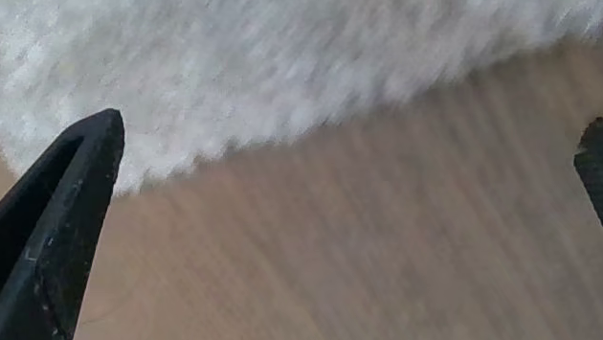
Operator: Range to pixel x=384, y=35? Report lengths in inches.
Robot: 5.1
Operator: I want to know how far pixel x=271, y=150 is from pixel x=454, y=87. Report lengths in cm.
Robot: 5.4
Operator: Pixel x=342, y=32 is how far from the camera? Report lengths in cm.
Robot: 13.5
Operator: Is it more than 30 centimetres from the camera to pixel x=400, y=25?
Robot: Nope
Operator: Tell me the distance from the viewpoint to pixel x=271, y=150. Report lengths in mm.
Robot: 161
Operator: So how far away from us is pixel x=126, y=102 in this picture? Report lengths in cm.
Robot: 18.8
